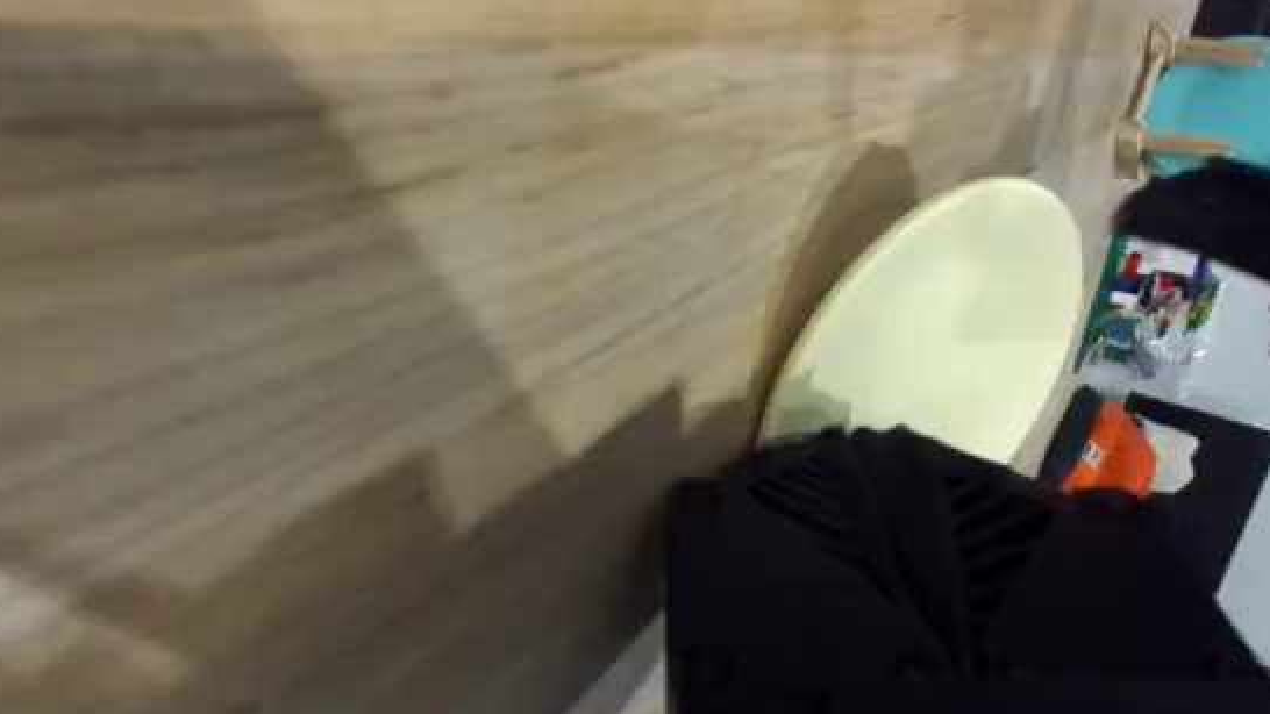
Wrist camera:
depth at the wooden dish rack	61.2 centimeters
